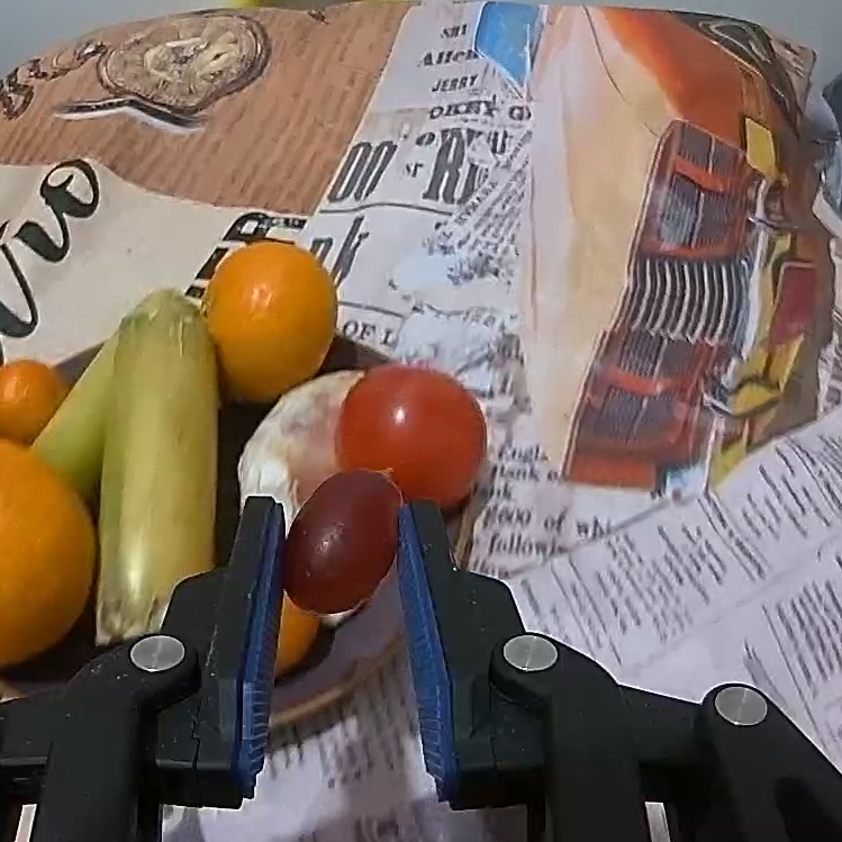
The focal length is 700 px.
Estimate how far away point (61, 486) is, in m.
0.184
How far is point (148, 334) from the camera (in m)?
0.227
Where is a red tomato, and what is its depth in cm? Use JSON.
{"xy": [412, 423], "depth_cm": 20.8}
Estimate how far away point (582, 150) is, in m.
0.348
